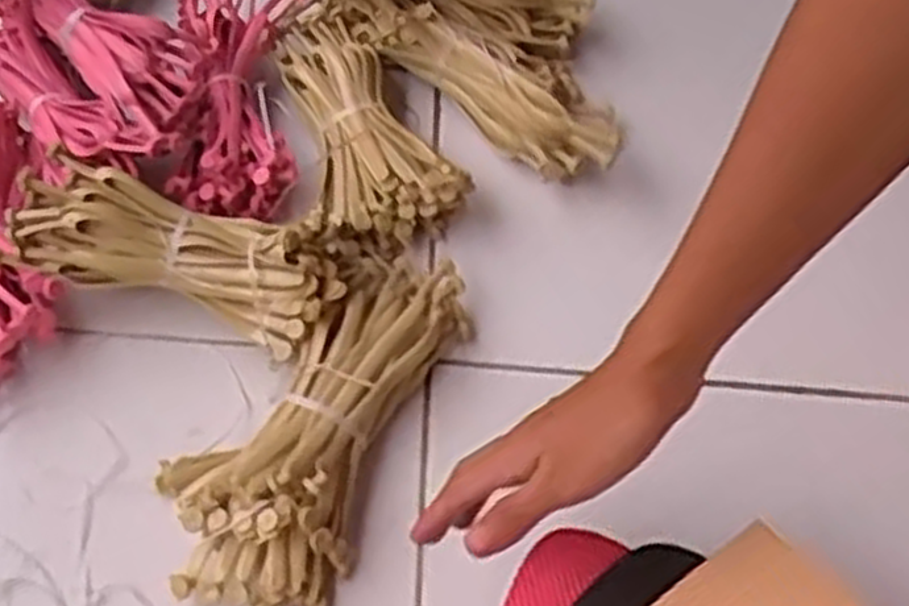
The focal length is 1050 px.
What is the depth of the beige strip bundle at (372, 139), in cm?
77.5
